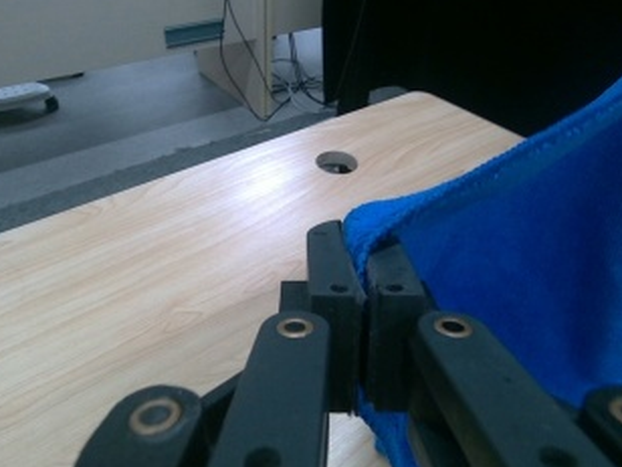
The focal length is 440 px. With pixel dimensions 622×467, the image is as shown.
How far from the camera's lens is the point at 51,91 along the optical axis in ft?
5.553

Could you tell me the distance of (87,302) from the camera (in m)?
0.343

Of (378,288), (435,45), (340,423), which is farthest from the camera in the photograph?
(435,45)

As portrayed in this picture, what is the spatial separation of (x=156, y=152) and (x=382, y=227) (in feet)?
5.202

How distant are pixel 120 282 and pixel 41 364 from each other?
3.31 inches

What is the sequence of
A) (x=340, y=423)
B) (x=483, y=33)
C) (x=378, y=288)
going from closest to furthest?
(x=378, y=288) < (x=340, y=423) < (x=483, y=33)

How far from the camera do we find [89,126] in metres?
1.653

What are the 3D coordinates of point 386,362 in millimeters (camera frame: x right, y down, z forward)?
(13, 23, 78)

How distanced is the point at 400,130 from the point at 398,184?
0.129 meters

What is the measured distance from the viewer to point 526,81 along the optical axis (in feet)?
3.997

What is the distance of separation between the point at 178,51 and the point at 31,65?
46.4cm

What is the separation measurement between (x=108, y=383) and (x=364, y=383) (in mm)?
268

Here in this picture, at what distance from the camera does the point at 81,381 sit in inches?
11.55

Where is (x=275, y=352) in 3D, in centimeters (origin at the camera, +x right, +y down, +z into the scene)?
(-0.5, 1.8, 6.5)

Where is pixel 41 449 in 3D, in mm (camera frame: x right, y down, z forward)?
(-162, 130, 260)

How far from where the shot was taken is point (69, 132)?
161.2cm

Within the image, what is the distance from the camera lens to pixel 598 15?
1010 millimetres

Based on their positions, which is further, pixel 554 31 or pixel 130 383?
pixel 554 31

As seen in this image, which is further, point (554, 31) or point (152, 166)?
point (152, 166)

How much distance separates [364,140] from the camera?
557 millimetres

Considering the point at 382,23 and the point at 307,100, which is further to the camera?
the point at 307,100

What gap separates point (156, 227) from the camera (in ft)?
1.354

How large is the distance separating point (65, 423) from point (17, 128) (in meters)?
1.718
